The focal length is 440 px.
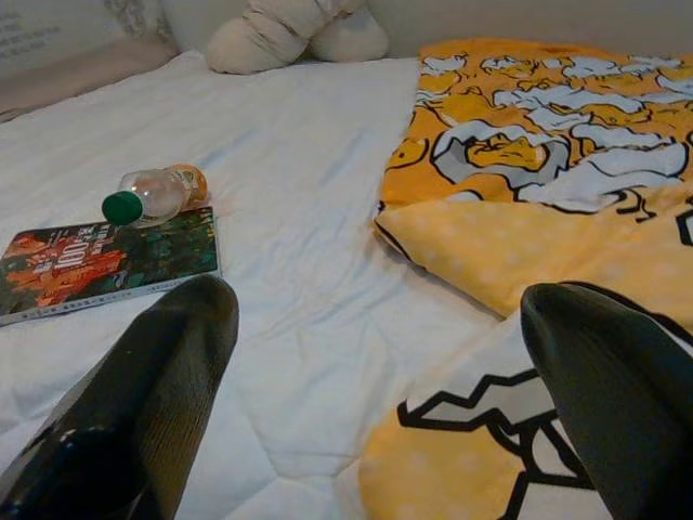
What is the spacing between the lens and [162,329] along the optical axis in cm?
7.1

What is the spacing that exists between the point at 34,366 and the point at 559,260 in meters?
0.405

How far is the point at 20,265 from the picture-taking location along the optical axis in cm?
41.6

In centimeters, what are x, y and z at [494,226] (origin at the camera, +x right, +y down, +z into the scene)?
(12.8, -2.5, 37.0)

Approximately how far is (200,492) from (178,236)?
25.7 centimetres

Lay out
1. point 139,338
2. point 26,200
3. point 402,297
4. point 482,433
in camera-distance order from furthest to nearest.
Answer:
point 26,200 > point 402,297 > point 482,433 > point 139,338

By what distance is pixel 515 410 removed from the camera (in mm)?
245

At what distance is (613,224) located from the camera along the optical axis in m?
0.349

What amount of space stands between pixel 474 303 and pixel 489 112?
0.498 metres

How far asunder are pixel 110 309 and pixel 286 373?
0.173 meters

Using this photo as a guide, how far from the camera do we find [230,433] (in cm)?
28.2

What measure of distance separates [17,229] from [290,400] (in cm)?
40.1

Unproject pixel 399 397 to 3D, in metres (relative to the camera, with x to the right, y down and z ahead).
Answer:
(0.036, 0.091, 0.283)

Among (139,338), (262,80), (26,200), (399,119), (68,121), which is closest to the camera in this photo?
(139,338)

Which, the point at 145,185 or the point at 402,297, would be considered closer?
the point at 402,297

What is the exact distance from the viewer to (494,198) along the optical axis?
0.475 m

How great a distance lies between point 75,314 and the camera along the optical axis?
14.53 inches

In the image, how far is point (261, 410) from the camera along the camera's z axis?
29.1 centimetres

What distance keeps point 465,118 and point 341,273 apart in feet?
1.489

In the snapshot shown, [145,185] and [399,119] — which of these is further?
[399,119]

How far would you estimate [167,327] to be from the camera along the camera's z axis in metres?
0.072

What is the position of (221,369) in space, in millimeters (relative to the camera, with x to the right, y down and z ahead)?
(-26, 24, 92)

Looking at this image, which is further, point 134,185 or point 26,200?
point 26,200
